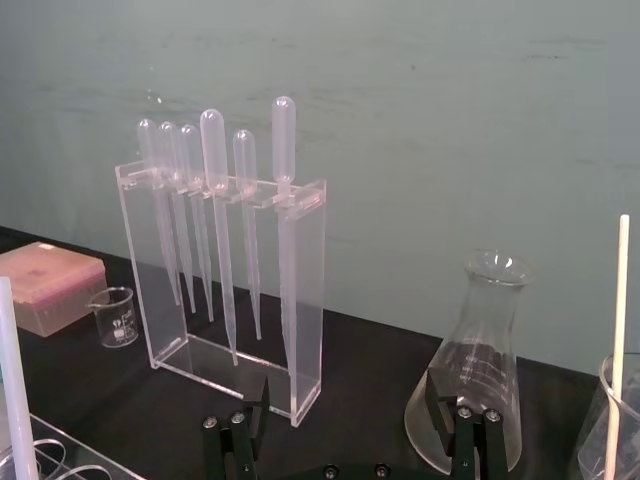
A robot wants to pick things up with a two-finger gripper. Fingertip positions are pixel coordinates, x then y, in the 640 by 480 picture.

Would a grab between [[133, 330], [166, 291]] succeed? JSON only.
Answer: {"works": false, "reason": "blocked"}

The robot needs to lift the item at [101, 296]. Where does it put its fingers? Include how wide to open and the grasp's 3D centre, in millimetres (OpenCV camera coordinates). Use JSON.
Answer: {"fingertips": [[83, 330], [148, 312]], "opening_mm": 61, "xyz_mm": [-210, 76, 397]}

